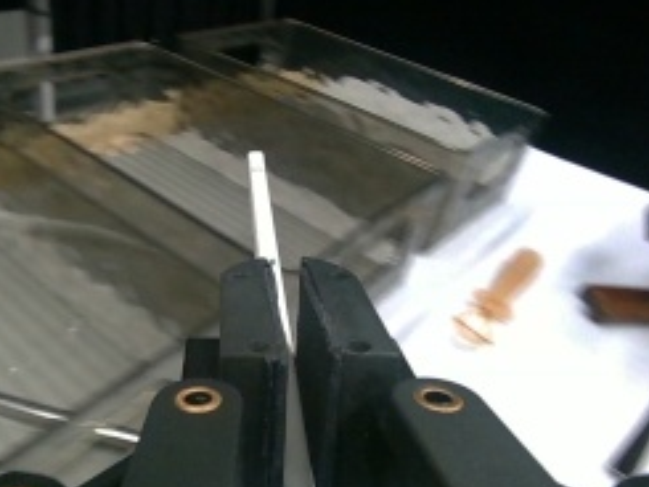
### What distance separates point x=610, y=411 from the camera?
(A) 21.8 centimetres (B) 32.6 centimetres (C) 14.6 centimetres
B

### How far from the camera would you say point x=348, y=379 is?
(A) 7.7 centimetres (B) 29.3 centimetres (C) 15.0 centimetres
A

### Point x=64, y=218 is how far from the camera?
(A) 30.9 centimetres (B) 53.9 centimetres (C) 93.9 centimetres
A

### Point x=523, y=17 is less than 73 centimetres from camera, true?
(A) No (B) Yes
A

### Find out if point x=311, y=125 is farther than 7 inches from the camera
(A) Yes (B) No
A

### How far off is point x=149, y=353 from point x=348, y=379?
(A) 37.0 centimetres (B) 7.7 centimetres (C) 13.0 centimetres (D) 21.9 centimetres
D

